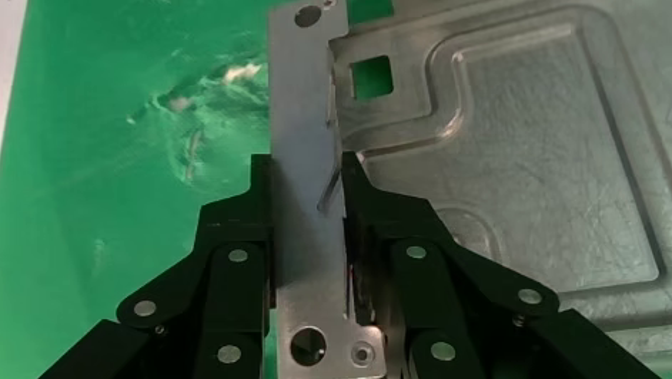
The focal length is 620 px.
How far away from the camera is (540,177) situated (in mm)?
176

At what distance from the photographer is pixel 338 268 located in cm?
14.6

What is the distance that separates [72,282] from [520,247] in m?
0.154

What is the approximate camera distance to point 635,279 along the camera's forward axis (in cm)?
16.5

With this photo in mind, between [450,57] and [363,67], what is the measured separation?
27 millimetres

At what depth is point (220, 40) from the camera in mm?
222

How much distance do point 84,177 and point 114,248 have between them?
0.032m

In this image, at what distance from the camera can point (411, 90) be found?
0.190 m

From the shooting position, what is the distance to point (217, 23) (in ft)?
0.733

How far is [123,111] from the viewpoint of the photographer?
228 mm

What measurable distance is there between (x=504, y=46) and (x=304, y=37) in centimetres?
5.9

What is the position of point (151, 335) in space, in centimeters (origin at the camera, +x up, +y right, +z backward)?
(-2.4, -3.0, -10.1)

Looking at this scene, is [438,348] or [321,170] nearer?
[438,348]

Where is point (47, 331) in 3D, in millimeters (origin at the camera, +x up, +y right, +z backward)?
(-52, -106, -219)

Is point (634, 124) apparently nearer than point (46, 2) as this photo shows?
Yes

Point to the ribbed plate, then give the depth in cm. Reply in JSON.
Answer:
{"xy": [544, 156], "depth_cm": 17.7}

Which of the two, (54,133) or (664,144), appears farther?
(54,133)

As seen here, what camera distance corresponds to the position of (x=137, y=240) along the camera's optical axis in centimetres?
21.5
